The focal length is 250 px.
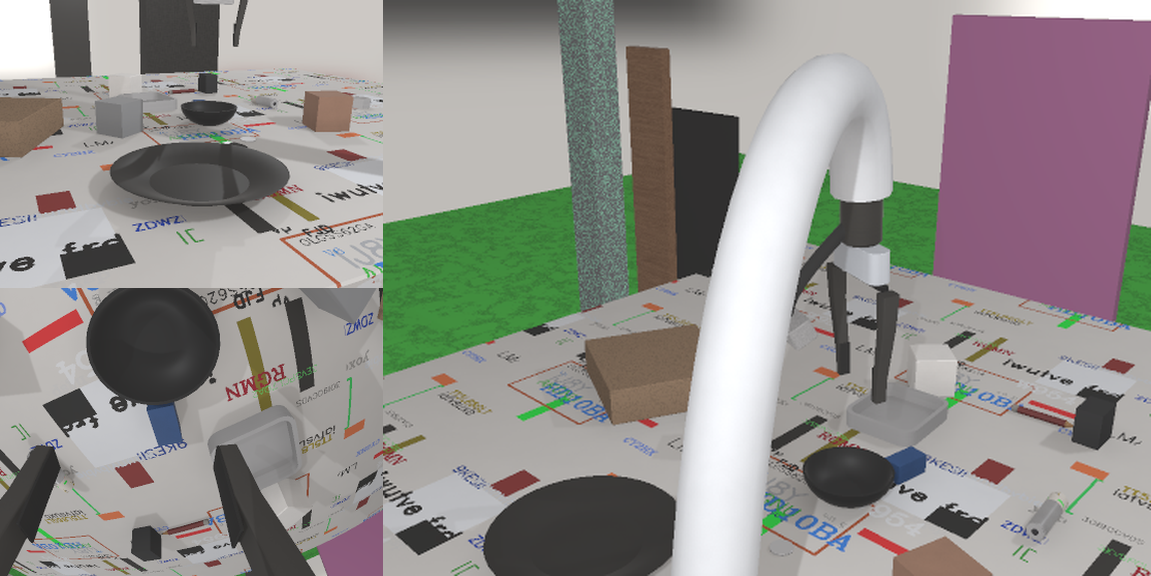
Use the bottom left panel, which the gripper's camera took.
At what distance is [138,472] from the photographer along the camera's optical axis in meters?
0.31

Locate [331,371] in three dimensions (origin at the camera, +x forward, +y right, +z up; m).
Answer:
(0.248, 0.162, 0.060)

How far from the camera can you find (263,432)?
284 millimetres

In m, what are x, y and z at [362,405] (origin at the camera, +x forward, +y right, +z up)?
(0.292, 0.241, 0.023)

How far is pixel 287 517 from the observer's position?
327 mm

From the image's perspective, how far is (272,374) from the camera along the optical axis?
0.783 feet

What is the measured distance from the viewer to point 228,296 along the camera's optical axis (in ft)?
0.60

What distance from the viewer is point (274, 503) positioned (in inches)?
13.03

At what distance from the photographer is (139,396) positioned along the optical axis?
204 millimetres

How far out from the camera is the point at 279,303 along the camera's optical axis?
0.19m

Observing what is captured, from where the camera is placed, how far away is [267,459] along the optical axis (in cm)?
31.7
